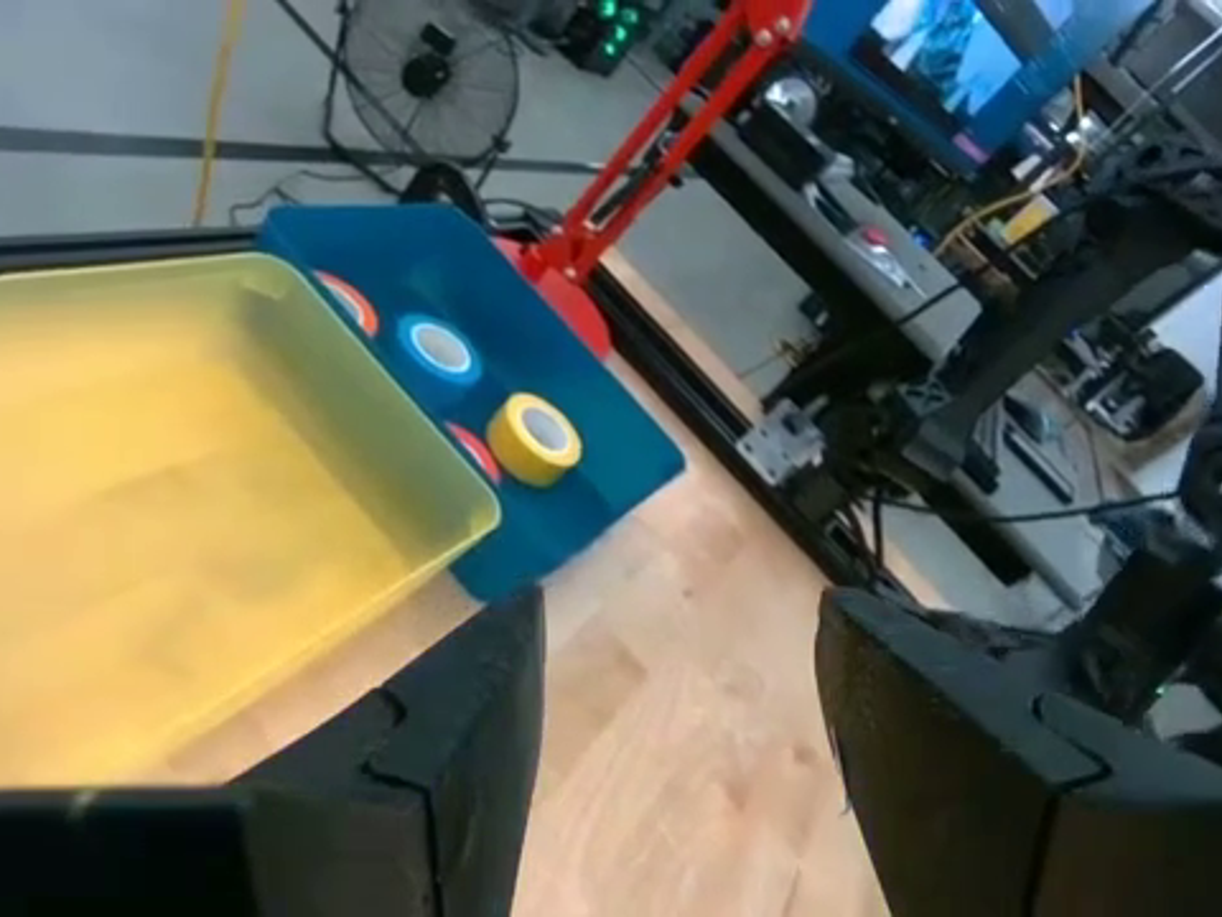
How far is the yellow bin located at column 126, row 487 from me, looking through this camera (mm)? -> Seen from the camera, the yellow bin located at column 126, row 487 lies at a depth of 360 mm.
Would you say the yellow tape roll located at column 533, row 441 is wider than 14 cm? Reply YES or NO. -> NO.
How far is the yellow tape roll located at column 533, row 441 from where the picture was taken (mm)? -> The yellow tape roll located at column 533, row 441 sits 532 mm from the camera.
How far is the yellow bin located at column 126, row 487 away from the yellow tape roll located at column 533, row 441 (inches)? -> Going straight from the yellow bin located at column 126, row 487 to the yellow tape roll located at column 533, row 441 covers 9 in.
